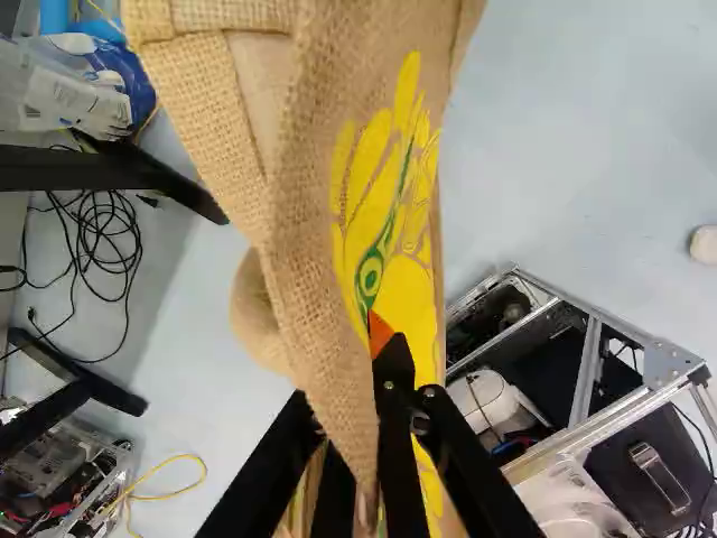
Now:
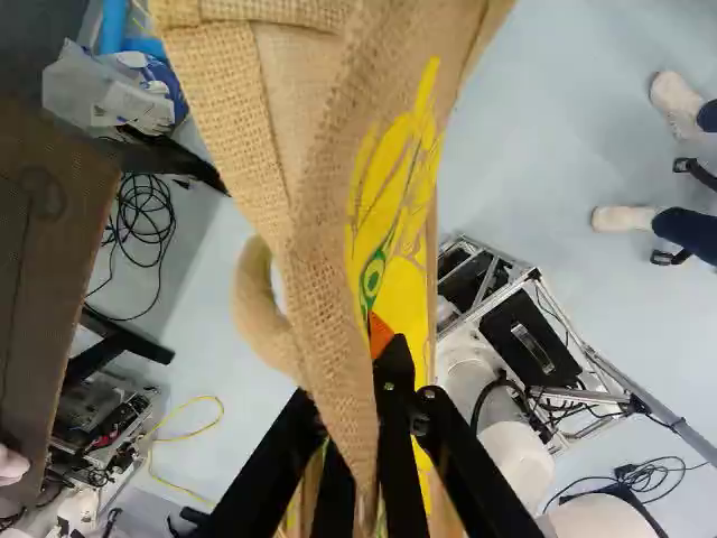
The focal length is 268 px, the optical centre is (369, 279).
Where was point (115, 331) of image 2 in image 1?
[81, 375]
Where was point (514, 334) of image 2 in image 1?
[637, 463]
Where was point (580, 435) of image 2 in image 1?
out of view
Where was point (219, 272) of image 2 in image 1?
[196, 309]
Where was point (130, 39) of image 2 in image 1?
[80, 21]
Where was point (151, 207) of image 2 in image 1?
[114, 230]
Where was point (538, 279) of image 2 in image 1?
[702, 384]
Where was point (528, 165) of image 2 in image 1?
[603, 171]
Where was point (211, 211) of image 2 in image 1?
[183, 233]
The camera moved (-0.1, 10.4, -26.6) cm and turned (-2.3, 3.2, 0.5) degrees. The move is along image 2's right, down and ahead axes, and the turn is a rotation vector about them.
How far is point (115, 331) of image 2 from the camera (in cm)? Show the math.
In image 1: (81, 375)
Lens distortion: too large to triangulate
Depth by eye ≈ 122.3 cm
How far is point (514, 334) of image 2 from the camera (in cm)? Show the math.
In image 1: (637, 463)
Lens distortion: too large to triangulate
Depth by eye ≈ 65.3 cm
